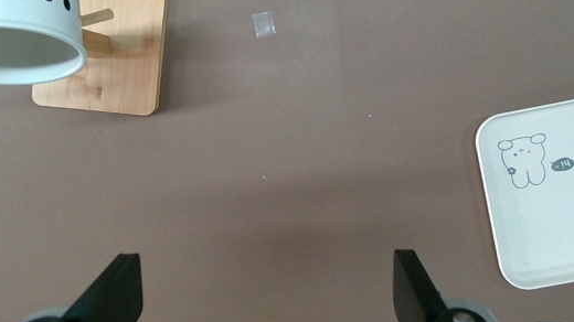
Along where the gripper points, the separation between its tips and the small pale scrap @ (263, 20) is 38.7 centimeters.
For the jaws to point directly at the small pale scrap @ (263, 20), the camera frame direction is up.
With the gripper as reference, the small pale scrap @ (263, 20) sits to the left.
